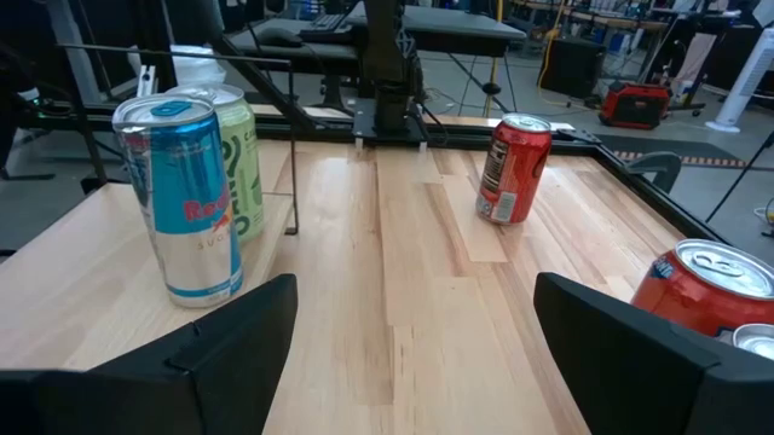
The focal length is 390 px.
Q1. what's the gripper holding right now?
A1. nothing, it's empty

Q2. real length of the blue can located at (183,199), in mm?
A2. ~140 millimeters.

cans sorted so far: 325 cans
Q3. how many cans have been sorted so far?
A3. 325 cans have been sorted so far.

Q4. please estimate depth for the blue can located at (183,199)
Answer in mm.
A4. ~223 millimeters.

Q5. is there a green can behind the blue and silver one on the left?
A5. yes, a light green can is standing just behind it.

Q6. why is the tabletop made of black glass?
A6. it's not black glass, the tabletop is light-coloured wood.

